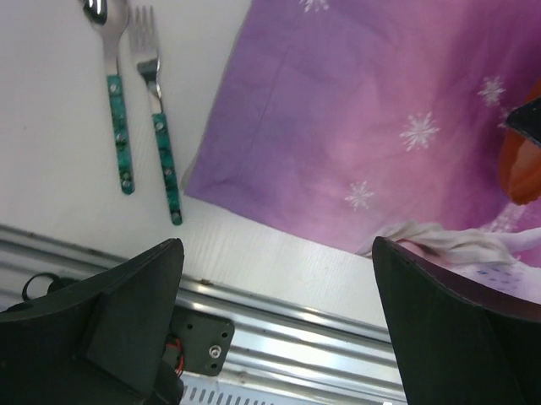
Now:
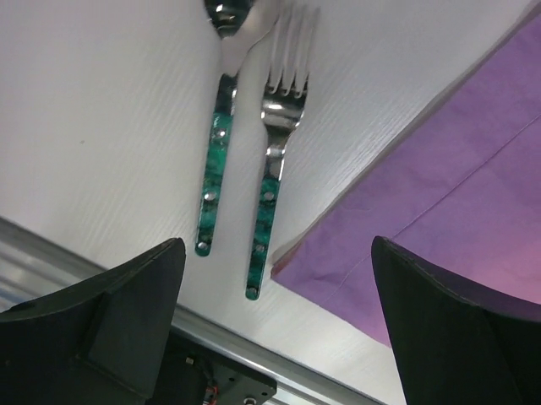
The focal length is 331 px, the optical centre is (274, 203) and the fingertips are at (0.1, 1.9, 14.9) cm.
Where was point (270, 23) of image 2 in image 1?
[125, 17]
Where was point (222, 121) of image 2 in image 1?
[114, 80]
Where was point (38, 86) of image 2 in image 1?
out of view
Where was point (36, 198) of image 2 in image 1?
out of view
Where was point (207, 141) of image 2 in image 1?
[108, 96]
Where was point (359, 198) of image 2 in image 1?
[219, 109]
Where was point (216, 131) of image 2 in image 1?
[112, 87]
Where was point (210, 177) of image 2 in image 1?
[116, 122]
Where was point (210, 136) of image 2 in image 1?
[108, 92]
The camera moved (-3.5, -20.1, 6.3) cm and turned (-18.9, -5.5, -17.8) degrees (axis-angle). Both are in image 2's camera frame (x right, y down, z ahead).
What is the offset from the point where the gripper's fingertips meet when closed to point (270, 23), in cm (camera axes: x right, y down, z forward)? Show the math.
Same point in image 1: (125, 17)
Lens distortion: small
Without the rotation = (125, 17) rotated by (18.9, 5.5, 17.8) degrees = (221, -204)
Parallax in y = -204 - 23 = -227 px
Pixels from centre = -204 - 203 = -407 px
Depth = (focal length * move down - pixels from centre * move ahead) / parallax = (331 * (-20.1) - (-407) * 6.3) / (-227) = (-6653.1 - (-2564.1)) / (-227) = -4089 / (-227) = 18.0 cm
Right of the camera = (x - centre x) * depth / focal length = (270 - 274) * 18.0 / 331 = -0.2 cm
Down from the camera = (y - centre y) * depth / focal length = (23 - 203) * 18.0 / 331 = -9.8 cm
Offset = (right, down, depth) - fingertips = (-0.2, -9.8, 18.0) - (0.1, 1.9, 14.9) = (-0.3, -11.7, 3.1) cm
Between the fingers? no
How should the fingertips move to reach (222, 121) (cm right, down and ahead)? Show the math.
Same point in image 1: (114, 80)
Lens distortion: small
Without the rotation = (114, 80) rotated by (18.9, 5.5, 17.8) degrees = (191, -109)
Parallax in y = -109 - 121 = -230 px
Pixels from centre = -109 - 203 = -312 px
Depth = (focal length * move down - pixels from centre * move ahead) / parallax = (331 * (-20.1) - (-312) * 6.3) / (-230) = (-6653.1 - (-1965.6)) / (-230) = -4687.5 / (-230) = 20.4 cm
Right of the camera = (x - centre x) * depth / focal length = (222 - 274) * 20.4 / 331 = -3.2 cm
Down from the camera = (y - centre y) * depth / focal length = (121 - 203) * 20.4 / 331 = -5.1 cm
Offset = (right, down, depth) - fingertips = (-3.2, -5.1, 20.4) - (0.1, 1.9, 14.9) = (-3.3, -7.0, 5.5) cm
Between the fingers? no
